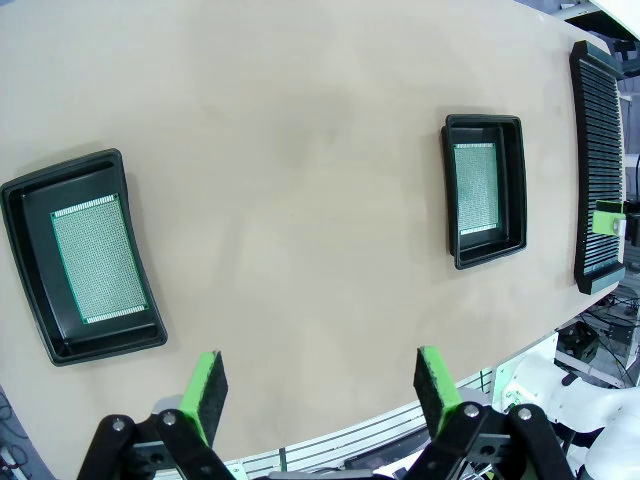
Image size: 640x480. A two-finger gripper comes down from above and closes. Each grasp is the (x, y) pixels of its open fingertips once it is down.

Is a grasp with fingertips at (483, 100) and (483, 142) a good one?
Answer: Yes

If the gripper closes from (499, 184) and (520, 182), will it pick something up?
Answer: Yes

